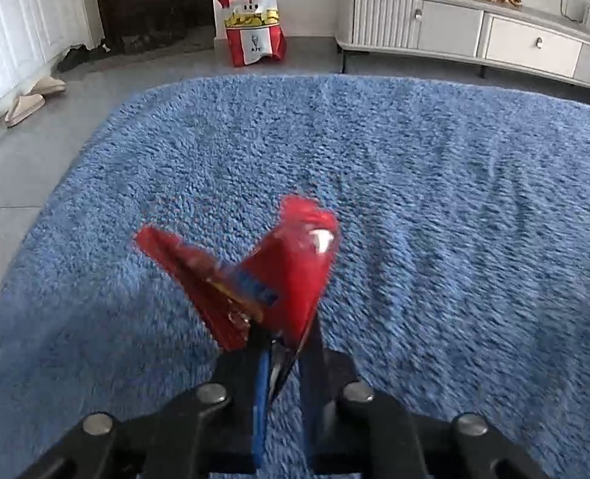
What depth would a depth sensor at the camera report for the point at (495, 181) in centimetres?
=> approx. 22.9 cm
Please report the distance between the lens and the point at (267, 329). [centimetres]
=> approx. 11.0 cm
Guess how far the point at (491, 156) is from the lens. [centimetres]
=> approx. 24.7 cm
Who's farther from the camera here, the point at (263, 195) or the point at (509, 22)?
=> the point at (509, 22)
Between the point at (121, 21) and the point at (69, 241), what's closest to the camera?
=> the point at (69, 241)
Quick check: how far is the point at (267, 329) from the point at (121, 21) in centimetres?
=> approx. 275.8 cm
